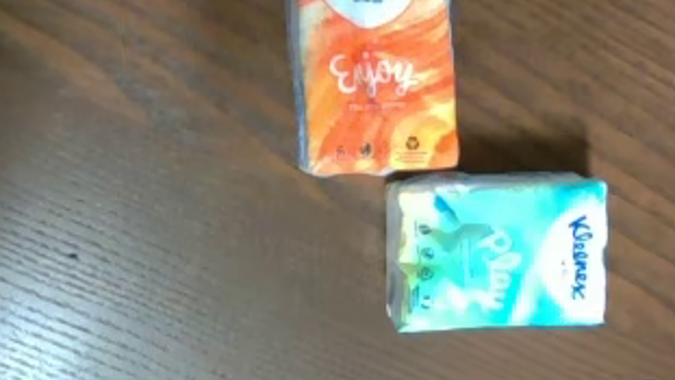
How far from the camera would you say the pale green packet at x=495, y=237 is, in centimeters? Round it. Maybe 24 cm.
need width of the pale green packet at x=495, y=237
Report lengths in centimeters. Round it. Approximately 5 cm.
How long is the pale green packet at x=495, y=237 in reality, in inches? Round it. It's 3 in long.
